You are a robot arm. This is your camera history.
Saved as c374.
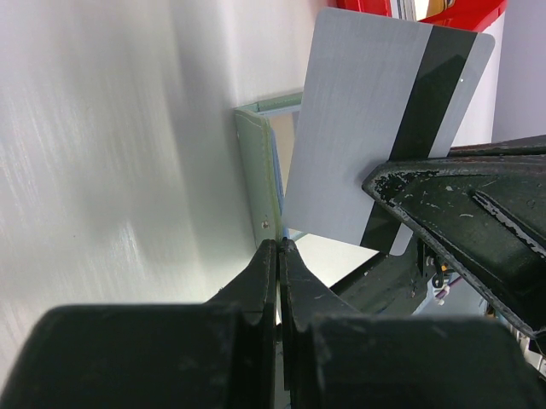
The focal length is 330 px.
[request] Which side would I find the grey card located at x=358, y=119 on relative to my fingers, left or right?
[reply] Confirmed: right.
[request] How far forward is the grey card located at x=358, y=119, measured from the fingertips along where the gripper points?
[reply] Looks like 0.016m.
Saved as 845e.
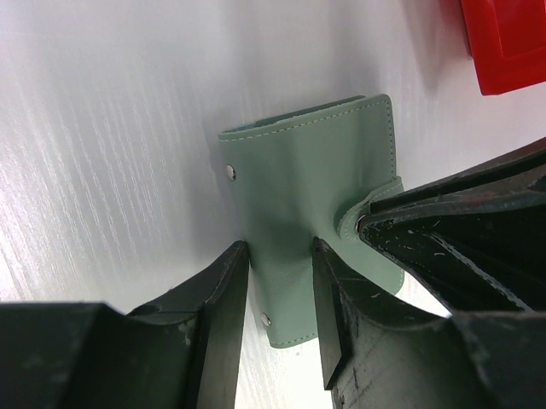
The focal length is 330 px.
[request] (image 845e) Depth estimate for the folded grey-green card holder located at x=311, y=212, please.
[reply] About 0.143m from the camera.
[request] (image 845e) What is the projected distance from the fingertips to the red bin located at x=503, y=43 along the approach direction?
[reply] Around 0.061m forward.
